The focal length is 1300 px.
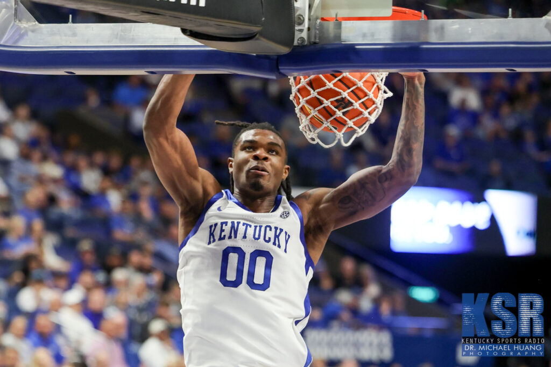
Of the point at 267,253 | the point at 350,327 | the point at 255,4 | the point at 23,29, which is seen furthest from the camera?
the point at 350,327

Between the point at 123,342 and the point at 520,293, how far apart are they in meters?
4.86

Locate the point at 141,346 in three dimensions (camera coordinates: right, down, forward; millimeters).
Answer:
(-1256, 1526, 12141)

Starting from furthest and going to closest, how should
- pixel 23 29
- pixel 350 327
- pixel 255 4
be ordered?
pixel 350 327 > pixel 23 29 > pixel 255 4

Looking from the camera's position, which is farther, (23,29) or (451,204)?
(451,204)

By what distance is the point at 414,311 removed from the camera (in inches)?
566

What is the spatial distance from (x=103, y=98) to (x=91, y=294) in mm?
4332

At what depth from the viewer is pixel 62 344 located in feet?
38.7

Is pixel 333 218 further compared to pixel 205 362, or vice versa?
pixel 333 218

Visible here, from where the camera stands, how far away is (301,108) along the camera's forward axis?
543 centimetres

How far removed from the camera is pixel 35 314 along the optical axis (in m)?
12.1

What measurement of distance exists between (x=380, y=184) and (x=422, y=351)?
7.61 meters

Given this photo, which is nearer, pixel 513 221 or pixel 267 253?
pixel 267 253

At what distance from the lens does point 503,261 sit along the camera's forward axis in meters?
14.8

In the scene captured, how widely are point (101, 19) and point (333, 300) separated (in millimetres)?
10103

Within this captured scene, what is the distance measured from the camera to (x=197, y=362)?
16.7 ft

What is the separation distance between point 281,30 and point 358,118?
4.56 feet

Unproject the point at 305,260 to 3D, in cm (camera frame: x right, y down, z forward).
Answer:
(13, 34, 563)

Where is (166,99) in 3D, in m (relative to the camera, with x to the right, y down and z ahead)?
(-0.43, -0.33, 5.08)

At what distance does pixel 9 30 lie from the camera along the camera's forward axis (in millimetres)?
4344

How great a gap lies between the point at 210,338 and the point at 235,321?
12cm

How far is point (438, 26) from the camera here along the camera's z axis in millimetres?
3900

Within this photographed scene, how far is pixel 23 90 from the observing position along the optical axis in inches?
619
